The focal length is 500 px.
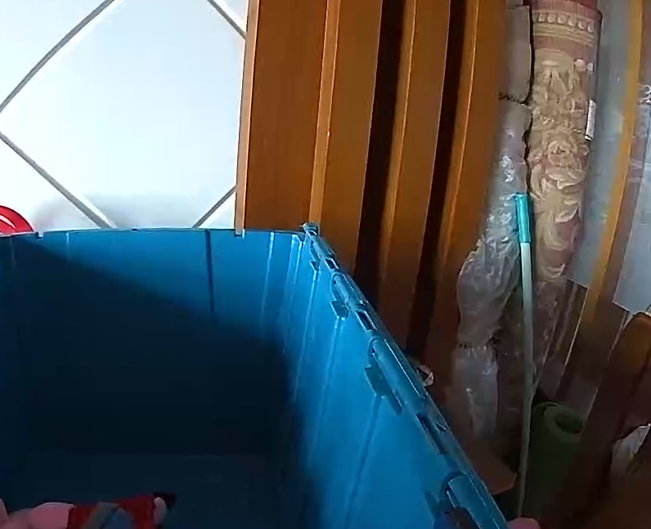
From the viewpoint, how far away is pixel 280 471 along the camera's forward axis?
19.30 inches

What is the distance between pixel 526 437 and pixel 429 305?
0.44 metres

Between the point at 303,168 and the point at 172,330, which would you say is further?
the point at 303,168

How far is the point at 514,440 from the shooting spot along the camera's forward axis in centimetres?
118.8

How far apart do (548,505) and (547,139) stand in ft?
2.70

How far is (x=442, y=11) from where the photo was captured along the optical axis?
83.0cm

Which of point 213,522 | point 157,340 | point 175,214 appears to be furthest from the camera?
point 175,214

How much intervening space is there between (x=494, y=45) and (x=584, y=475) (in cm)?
89.9

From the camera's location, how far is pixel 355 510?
10.05 inches

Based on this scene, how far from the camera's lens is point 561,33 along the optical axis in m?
0.96

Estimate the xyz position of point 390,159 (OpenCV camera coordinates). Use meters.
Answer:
(0.120, -0.195, 0.911)

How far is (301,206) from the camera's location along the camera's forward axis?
876mm

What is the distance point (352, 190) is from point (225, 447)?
1.567ft

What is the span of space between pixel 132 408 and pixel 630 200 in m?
1.23

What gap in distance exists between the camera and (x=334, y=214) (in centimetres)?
86.6

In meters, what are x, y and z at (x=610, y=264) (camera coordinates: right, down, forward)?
(0.742, -0.039, 1.168)

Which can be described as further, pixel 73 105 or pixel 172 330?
pixel 73 105

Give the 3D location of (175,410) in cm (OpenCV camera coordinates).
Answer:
(-18.4, 17.5, 57.8)

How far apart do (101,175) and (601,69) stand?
126.0cm

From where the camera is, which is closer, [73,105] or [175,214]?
[73,105]

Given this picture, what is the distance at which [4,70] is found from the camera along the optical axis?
0.68 meters

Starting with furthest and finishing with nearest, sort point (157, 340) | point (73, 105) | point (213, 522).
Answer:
point (73, 105)
point (157, 340)
point (213, 522)

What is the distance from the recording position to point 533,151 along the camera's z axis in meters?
1.06
